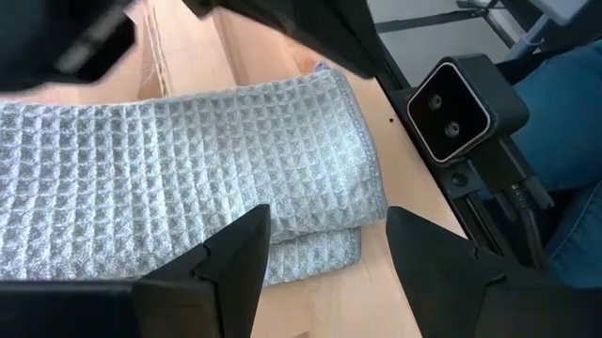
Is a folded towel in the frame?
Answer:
yes
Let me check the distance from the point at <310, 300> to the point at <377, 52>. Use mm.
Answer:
117
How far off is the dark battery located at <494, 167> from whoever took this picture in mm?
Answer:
not visible
